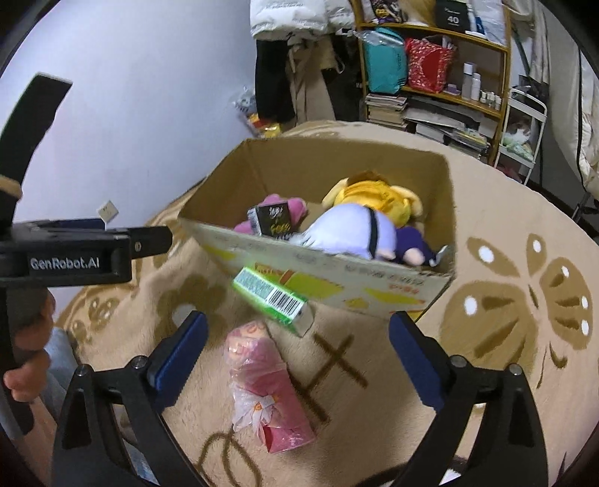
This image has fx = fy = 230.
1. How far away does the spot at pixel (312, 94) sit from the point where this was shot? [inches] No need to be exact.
I'd say 38 inches.
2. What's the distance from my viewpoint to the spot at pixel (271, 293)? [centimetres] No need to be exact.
Somewhere near 21 centimetres.
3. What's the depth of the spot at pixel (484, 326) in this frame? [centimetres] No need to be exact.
Somewhere near 19 centimetres.
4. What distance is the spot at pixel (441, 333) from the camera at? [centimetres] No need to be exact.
I'd say 20 centimetres.
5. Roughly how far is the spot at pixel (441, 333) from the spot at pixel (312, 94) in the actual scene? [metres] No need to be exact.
Looks like 1.16 metres.
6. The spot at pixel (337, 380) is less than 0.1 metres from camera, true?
No
